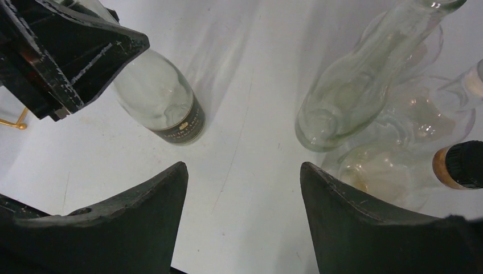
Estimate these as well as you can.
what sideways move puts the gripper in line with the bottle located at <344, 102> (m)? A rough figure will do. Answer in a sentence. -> Measured sideways from the fingers, the position of the bottle located at <344, 102> is 0.11 m to the right.
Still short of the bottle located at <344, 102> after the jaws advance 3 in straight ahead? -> Yes
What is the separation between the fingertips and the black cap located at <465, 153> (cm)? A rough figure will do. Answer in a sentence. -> The distance from the fingertips to the black cap located at <465, 153> is 14 cm.
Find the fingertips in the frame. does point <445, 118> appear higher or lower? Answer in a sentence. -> In the frame, point <445, 118> appears higher than the fingertips.
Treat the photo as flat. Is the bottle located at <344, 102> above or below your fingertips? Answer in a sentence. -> The bottle located at <344, 102> appears above the fingertips in the photo.
